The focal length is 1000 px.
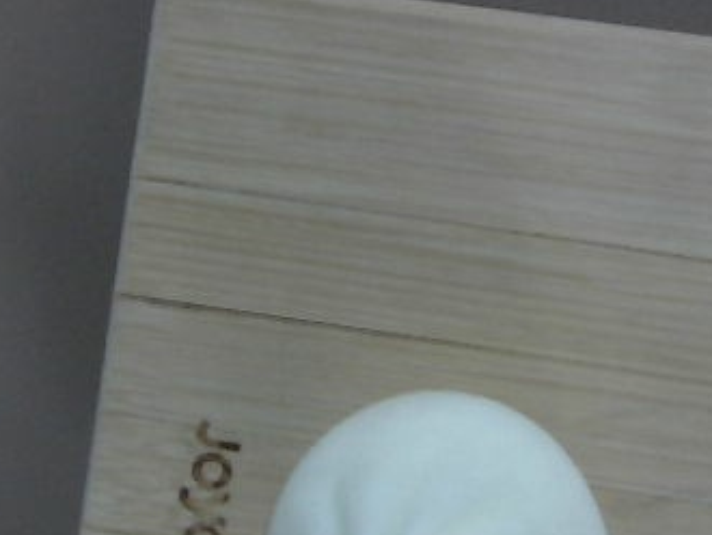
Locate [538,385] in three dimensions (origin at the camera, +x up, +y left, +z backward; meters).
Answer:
(-0.022, -0.035, -0.192)

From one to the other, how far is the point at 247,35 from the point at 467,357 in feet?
0.25

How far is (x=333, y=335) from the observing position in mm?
194

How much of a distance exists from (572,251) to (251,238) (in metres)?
0.06

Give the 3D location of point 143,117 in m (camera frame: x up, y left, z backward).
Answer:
(0.029, 0.041, -0.195)

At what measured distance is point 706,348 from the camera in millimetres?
188

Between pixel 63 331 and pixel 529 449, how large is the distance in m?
0.10

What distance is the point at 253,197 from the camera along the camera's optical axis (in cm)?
19.4

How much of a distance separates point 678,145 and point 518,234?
0.04m

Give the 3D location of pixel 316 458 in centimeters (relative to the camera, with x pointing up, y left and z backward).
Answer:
(-3.3, 0.7, -17.7)

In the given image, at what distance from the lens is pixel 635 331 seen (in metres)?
0.19

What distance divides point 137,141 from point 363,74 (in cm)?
4.6

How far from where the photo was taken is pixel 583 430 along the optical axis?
191 mm

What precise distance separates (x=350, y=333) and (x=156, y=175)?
0.05 metres

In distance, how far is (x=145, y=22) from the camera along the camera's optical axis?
0.676 feet

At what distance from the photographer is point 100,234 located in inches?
8.27

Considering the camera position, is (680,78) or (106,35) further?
(106,35)

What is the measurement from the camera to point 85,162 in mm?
209

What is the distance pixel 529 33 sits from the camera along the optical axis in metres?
0.19
